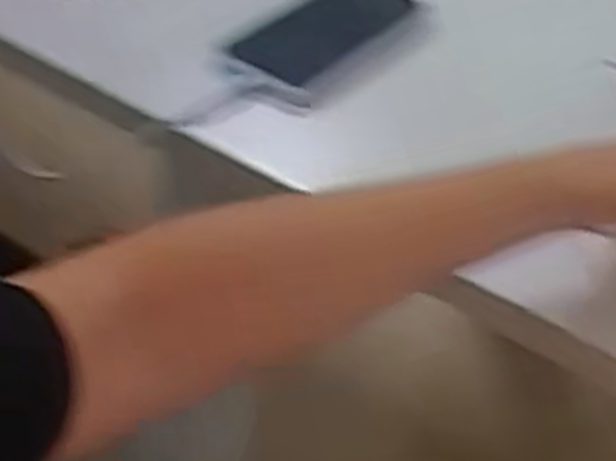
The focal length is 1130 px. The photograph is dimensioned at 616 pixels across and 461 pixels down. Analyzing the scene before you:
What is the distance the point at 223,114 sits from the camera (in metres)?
0.739

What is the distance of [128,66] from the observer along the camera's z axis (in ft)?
2.594

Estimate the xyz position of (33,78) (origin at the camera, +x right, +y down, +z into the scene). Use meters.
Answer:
(-0.178, -0.098, 0.735)

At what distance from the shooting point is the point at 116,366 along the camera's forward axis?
443 millimetres

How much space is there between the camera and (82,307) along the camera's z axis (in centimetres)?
44.6

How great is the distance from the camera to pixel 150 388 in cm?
45.7

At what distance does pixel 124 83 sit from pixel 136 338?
14.60 inches

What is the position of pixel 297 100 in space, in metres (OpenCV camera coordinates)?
(-0.007, -0.083, 0.724)

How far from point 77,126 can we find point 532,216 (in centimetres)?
31.6

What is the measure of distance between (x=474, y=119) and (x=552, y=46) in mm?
219

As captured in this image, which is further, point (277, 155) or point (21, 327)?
point (21, 327)

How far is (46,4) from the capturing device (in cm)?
81.3

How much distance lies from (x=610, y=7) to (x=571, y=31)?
0.042m

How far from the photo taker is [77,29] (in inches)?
31.92

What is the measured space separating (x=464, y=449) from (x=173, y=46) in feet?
3.033

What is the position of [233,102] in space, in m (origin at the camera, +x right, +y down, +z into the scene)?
(-0.048, -0.083, 0.735)

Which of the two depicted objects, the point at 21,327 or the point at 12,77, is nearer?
the point at 12,77

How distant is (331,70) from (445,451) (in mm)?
892

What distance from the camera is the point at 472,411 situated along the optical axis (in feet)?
4.936

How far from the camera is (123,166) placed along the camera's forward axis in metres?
0.733

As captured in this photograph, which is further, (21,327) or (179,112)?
(21,327)
